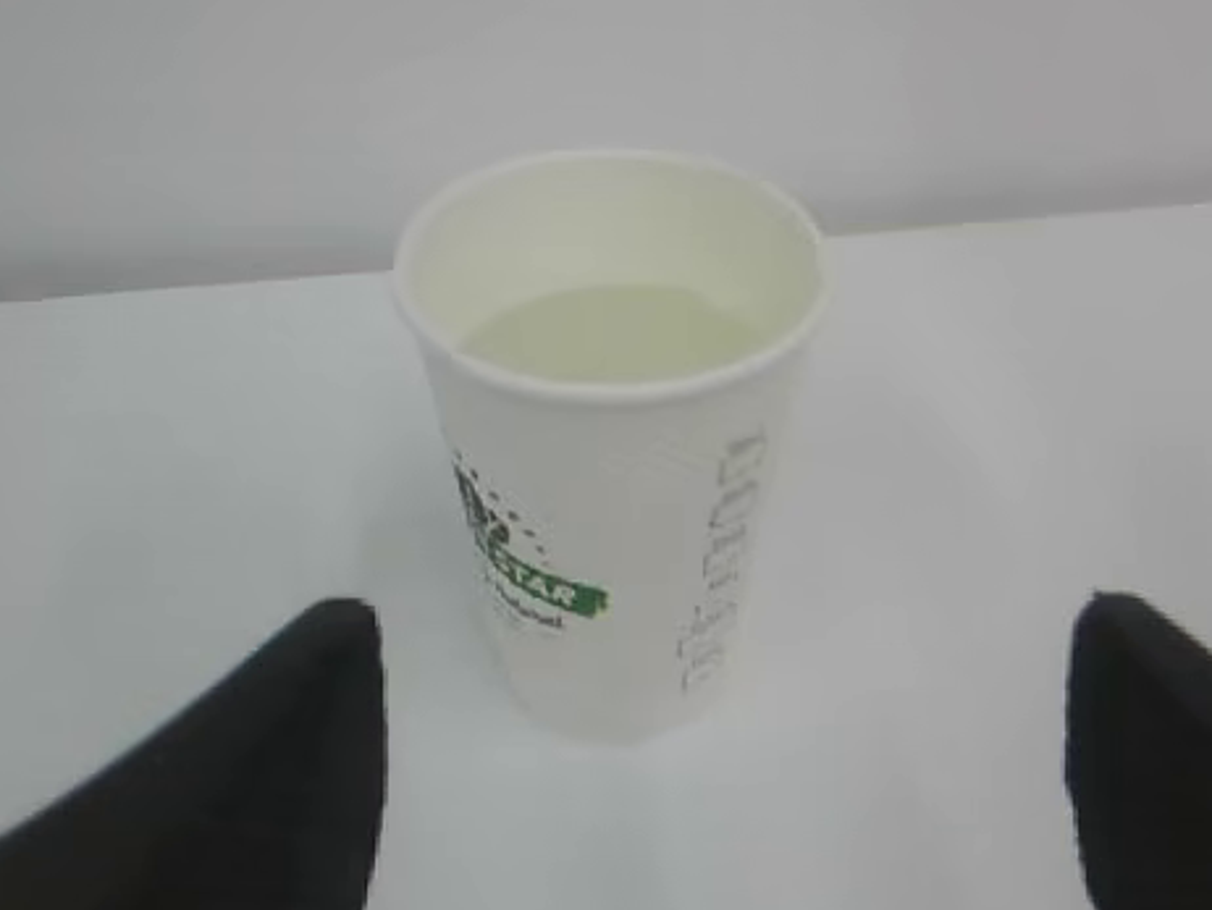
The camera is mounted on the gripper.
- narrower than 2 in, the cup?
- no
- Tell me the actual length of the cup. I need it in inches.
- about 4.8 in
